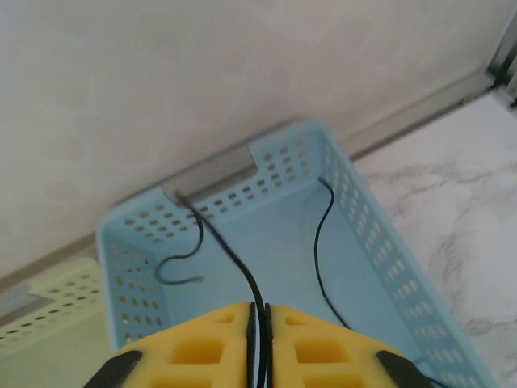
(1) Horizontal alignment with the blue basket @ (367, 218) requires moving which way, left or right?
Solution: right
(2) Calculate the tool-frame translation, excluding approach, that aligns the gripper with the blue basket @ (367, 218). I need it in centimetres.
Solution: 8.1 right, then 4.7 down
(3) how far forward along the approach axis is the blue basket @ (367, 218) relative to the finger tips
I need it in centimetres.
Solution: 14.1
